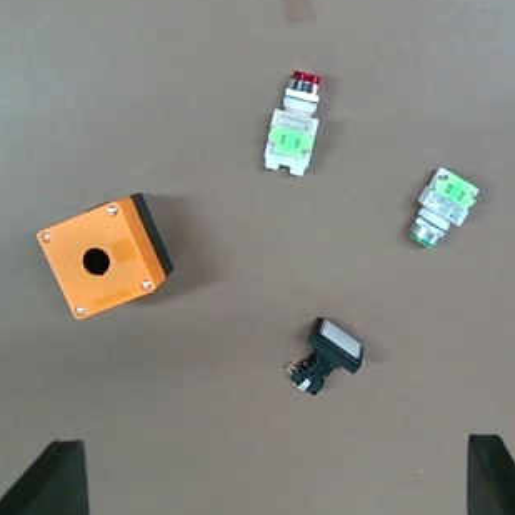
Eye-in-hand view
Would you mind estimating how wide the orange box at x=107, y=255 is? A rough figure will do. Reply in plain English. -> The span of the orange box at x=107, y=255 from edge to edge is 3 inches.
